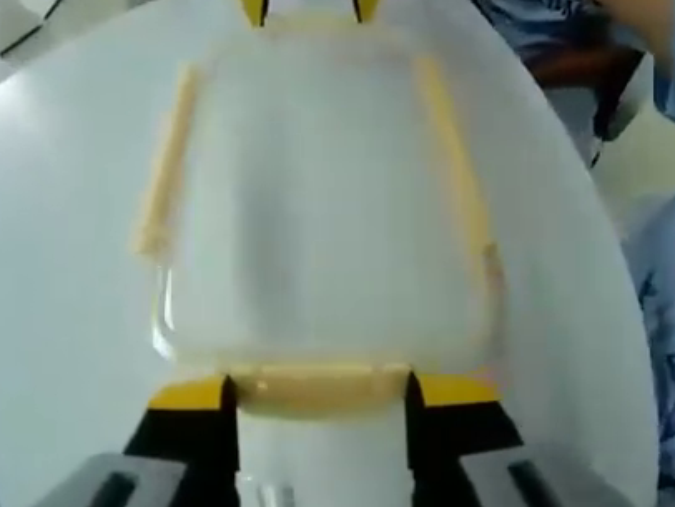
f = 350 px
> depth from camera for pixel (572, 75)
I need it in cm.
49.1
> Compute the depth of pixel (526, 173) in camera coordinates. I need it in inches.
8.6
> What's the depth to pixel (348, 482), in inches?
6.6
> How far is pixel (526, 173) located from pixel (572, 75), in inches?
19.6
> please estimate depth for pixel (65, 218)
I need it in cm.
24.0
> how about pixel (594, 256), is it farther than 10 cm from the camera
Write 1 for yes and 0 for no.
1
